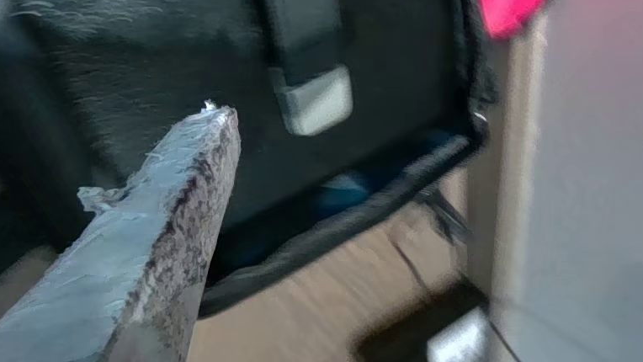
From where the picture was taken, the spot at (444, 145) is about 273 millimetres away.
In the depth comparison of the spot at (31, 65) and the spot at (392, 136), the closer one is the spot at (31, 65).
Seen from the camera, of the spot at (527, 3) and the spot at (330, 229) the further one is the spot at (527, 3).
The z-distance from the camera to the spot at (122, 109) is 200 millimetres.
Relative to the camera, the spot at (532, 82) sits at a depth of 434 millimetres.
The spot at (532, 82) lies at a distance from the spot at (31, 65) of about 370 millimetres.
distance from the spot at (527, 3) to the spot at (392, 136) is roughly 184 millimetres
